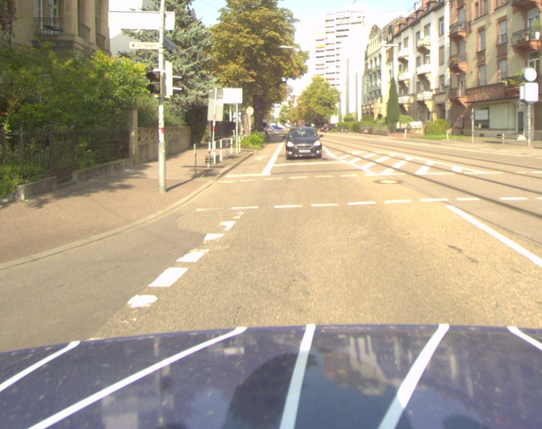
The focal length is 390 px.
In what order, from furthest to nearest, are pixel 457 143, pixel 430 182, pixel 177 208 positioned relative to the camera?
1. pixel 457 143
2. pixel 430 182
3. pixel 177 208

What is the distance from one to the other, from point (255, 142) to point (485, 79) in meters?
24.3

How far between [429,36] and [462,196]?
46.1m

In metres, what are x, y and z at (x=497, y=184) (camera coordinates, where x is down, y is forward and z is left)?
(-0.78, 9.95, -6.03)

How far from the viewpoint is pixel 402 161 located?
1621 cm

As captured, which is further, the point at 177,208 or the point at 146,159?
the point at 146,159

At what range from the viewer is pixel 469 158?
55.3 ft

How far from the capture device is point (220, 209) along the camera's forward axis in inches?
321

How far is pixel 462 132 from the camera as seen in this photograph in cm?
4022

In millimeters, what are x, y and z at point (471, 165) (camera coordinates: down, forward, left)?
(-1793, 14155, -7627)

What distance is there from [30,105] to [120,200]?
6307 mm

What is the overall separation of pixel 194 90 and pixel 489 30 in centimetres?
2902

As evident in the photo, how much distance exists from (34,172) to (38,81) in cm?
471

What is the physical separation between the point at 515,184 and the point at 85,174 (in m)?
11.3

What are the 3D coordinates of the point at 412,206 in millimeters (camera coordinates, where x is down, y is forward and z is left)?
(-154, 7607, -2801)

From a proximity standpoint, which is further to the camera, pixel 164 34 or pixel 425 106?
pixel 425 106

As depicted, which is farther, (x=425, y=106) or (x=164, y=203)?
(x=425, y=106)

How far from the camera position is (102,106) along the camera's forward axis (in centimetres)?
1242

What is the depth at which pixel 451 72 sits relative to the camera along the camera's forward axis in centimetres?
4099

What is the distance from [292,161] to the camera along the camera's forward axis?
17835 mm

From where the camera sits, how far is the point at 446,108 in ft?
140

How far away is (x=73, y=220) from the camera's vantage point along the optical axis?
756cm

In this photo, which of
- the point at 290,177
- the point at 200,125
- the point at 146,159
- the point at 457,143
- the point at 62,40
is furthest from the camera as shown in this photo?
the point at 457,143
